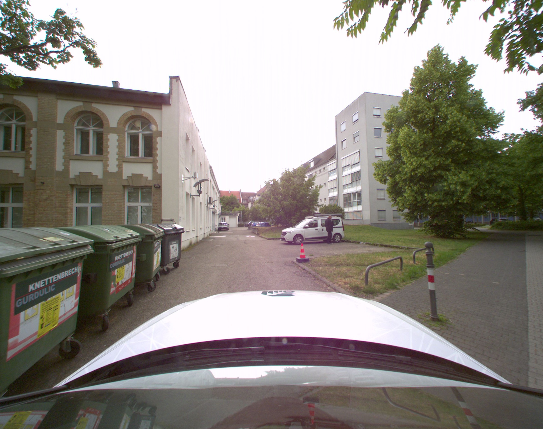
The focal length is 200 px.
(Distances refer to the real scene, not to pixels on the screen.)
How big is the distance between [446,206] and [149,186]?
16747 mm

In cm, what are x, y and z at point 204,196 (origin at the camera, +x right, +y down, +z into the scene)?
(-687, -161, 1986)

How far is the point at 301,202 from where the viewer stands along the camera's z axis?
24145mm

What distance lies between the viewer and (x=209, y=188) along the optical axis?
24.9 m

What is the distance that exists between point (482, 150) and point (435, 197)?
16.6 ft

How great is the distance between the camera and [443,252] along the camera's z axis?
300 inches

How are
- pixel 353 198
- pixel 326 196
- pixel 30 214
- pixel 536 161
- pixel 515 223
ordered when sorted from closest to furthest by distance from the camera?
pixel 30 214 → pixel 536 161 → pixel 515 223 → pixel 353 198 → pixel 326 196

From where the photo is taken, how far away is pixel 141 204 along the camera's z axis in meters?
10.1

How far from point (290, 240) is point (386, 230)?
56.9 feet

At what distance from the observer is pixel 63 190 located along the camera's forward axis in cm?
921

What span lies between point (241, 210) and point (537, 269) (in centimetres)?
7463

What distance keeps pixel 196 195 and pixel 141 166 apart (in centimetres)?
537

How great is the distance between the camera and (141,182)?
32.4 ft

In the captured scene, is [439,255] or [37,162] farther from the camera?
[37,162]

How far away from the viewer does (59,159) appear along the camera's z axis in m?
9.20

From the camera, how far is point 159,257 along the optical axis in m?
4.82

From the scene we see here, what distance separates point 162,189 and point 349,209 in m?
29.8

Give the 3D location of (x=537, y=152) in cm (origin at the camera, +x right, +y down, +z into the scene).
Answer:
(1399, -318, 1083)

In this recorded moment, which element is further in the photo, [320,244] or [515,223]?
[515,223]

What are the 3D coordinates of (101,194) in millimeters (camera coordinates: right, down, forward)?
(-8700, -922, 10156)

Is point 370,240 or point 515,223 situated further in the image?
point 515,223

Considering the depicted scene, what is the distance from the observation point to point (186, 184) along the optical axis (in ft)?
38.9

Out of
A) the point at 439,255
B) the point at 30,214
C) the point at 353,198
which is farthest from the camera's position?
the point at 353,198
